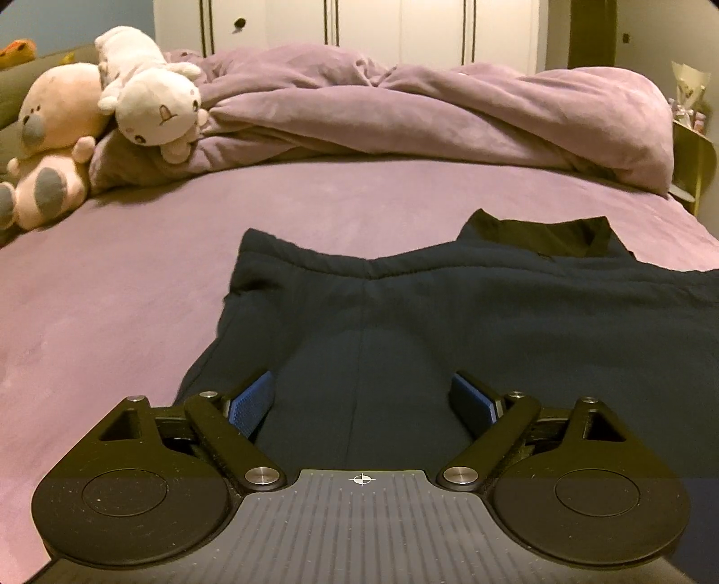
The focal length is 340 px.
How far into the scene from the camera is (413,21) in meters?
1.410

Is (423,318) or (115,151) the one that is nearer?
(423,318)

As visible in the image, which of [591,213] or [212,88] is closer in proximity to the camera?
[591,213]

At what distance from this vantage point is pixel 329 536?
46 millimetres

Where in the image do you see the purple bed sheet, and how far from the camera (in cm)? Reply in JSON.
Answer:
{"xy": [135, 278], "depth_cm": 30.2}

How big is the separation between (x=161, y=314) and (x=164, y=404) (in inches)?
3.99

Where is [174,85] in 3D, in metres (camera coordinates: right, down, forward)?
(-0.314, -0.363, 0.416)

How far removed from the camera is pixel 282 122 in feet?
1.652

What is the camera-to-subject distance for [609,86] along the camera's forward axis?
420 mm

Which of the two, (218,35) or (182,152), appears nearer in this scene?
(182,152)

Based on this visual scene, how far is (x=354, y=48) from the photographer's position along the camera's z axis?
5.098ft

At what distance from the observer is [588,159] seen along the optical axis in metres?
0.487

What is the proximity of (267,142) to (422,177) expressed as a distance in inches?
11.18

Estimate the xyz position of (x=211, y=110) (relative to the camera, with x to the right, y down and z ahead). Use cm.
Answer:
(-28.6, -36.5, 52.6)

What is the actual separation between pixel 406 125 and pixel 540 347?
0.457 metres

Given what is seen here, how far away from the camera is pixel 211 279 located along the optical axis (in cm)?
29.5

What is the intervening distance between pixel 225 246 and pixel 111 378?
189mm

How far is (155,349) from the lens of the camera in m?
0.226
